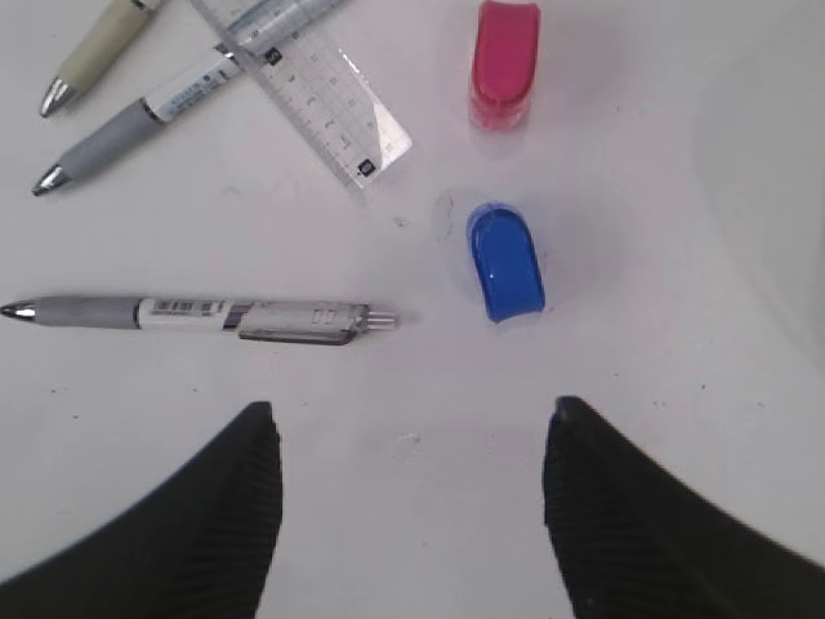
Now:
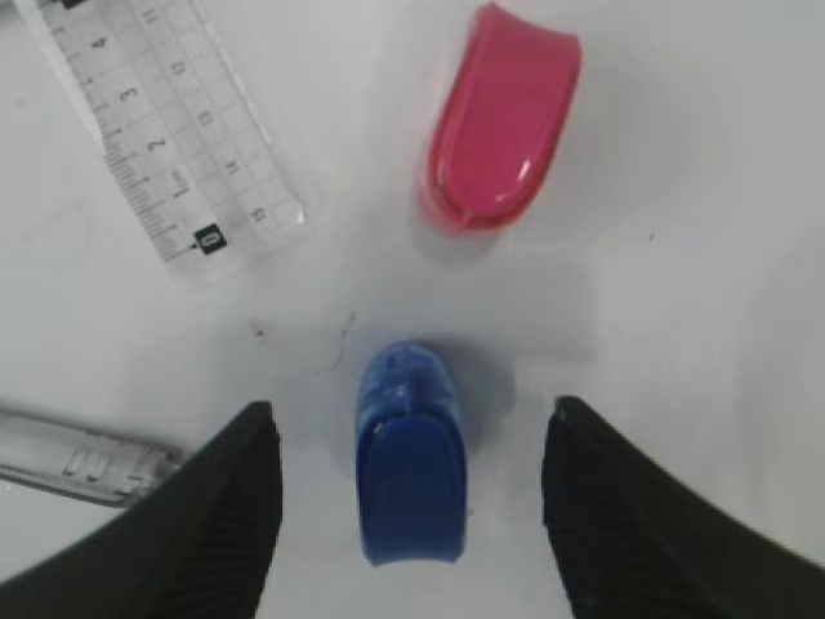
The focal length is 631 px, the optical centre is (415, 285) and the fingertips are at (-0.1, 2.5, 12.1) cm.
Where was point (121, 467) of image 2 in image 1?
[341, 315]
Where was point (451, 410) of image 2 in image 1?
[517, 212]
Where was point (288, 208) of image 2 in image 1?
[403, 140]
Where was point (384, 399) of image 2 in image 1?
[480, 215]
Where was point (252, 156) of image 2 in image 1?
[379, 116]
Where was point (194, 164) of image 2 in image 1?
[350, 129]
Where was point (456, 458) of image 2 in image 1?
[526, 236]
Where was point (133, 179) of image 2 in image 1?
[321, 146]
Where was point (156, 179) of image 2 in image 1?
[332, 142]
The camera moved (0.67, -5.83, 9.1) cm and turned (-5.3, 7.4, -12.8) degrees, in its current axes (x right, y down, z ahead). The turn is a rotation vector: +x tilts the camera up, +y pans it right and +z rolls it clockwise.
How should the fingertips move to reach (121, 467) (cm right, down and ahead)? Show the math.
Match in image 1: (341, 315)
Lens distortion: small
Corrected for the turn = (341, 315) rotated by (5.3, -7.4, 12.8) degrees = (259, 230)
Disparity in y = 230 − 467 = -237 px
Pixels from centre = 230 − 285 = -55 px
Depth = (focal length × move down − pixels from centre × move ahead) / disparity = (631 × (-5.83) − (-55) × 9.1) / (-237) = (-3678.73 − (-500.5)) / (-237) = -3178.23 / (-237) = 13.4 cm
Right of the camera = (x − centre x) × depth / focal length = (121 − 415) × 13.4 / 631 = -6.2 cm
Down from the camera = (y − centre y) × depth / focal length = (467 − 285) × 13.4 / 631 = 3.9 cm
Offset = (right, down, depth) − fingertips = (-6.2, 3.9, 13.4) − (-0.1, 2.5, 12.1) = (-6.1, 1.4, 1.3) cm
Between the fingers? no
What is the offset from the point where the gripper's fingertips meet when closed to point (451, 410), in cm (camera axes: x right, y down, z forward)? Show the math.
Match in image 1: (517, 212)
Lens distortion: small
Corrected for the turn = (517, 212) rotated by (5.3, -7.4, 12.8) degrees = (456, 169)
Disparity in y = 169 − 410 = -241 px
Pixels from centre = 169 − 285 = -116 px
Depth = (focal length × move down − pixels from centre × move ahead) / disparity = (631 × (-5.83) − (-116) × 9.1) / (-241) = (-3678.73 − (-1055.6)) / (-241) = -2623.13 / (-241) = 10.9 cm
Right of the camera = (x − centre x) × depth / focal length = (451 − 415) × 10.9 / 631 = 0.6 cm
Down from the camera = (y − centre y) × depth / focal length = (410 − 285) × 10.9 / 631 = 2.2 cm
Offset = (right, down, depth) − fingertips = (0.6, 2.2, 10.9) − (-0.1, 2.5, 12.1) = (0.7, -0.3, -1.2) cm
Between the fingers? yes
